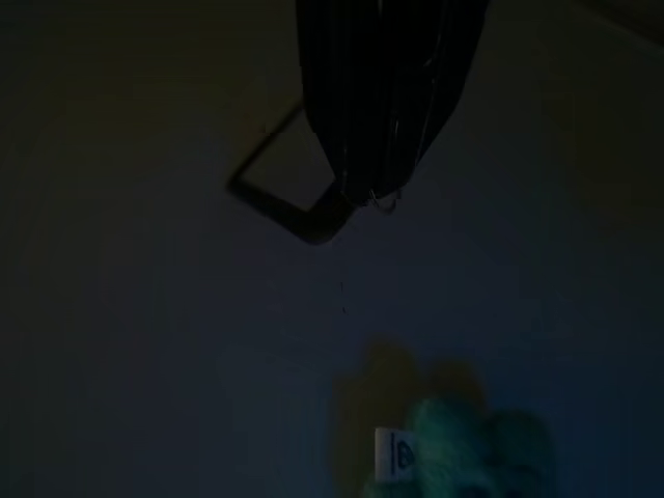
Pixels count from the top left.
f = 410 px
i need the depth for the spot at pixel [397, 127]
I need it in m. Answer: 0.078 meters
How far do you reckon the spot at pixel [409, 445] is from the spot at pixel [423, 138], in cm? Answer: 10.3 centimeters
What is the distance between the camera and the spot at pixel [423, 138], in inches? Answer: 3.3 inches
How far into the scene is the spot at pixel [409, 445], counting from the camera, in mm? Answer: 138 millimeters
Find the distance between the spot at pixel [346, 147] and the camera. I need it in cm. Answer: 8.3 centimeters
